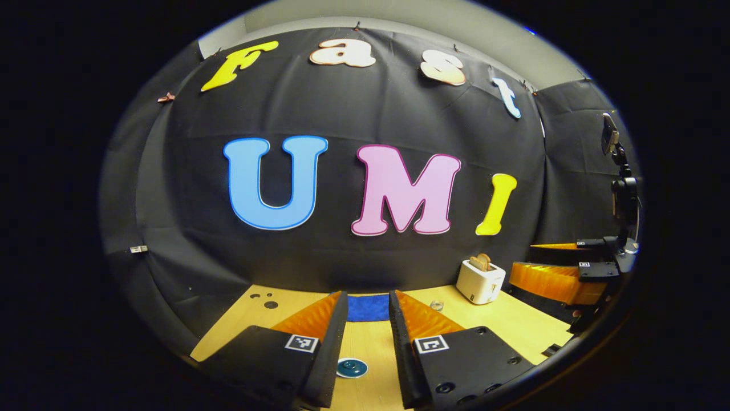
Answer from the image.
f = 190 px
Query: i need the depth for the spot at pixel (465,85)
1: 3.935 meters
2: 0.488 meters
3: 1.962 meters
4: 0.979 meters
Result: 2: 0.488 meters
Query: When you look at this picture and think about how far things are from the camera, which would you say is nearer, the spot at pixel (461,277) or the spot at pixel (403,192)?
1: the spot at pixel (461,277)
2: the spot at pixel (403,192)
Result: 2: the spot at pixel (403,192)
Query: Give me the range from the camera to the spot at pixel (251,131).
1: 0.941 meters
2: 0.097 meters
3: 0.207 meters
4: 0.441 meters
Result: 4: 0.441 meters
